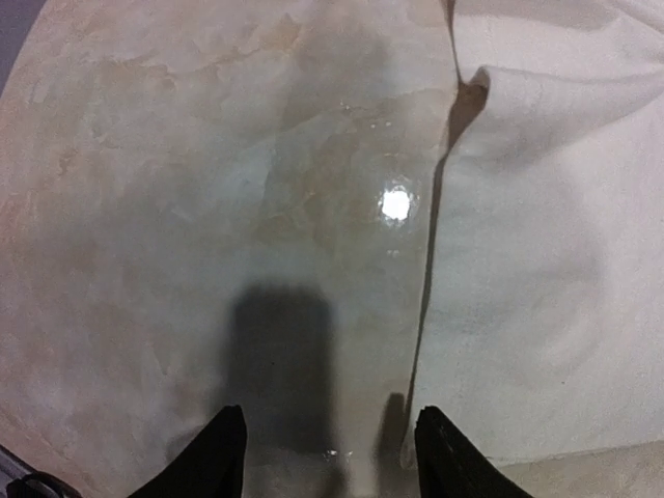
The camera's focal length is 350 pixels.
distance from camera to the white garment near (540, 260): 12 cm
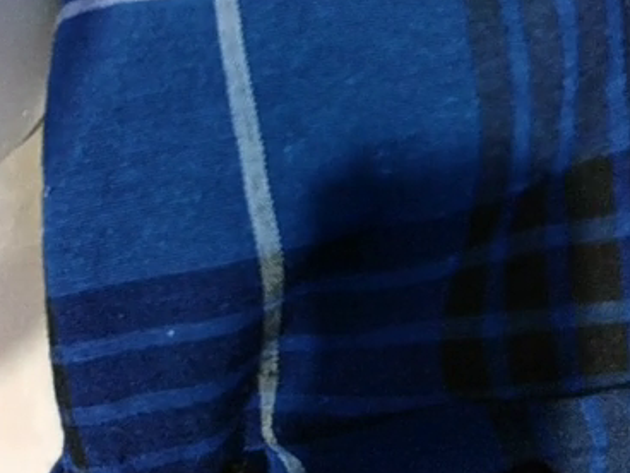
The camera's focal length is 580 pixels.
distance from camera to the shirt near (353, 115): 9 cm
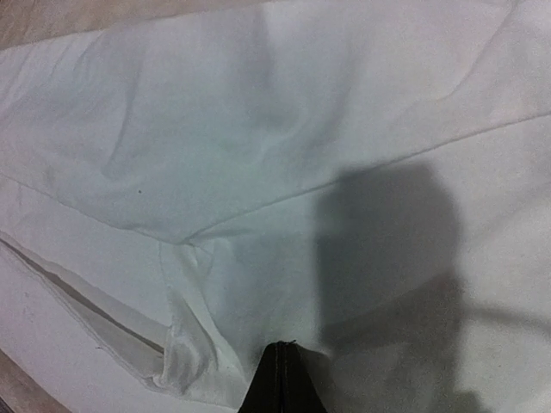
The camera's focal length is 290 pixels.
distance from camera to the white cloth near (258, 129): 10 cm
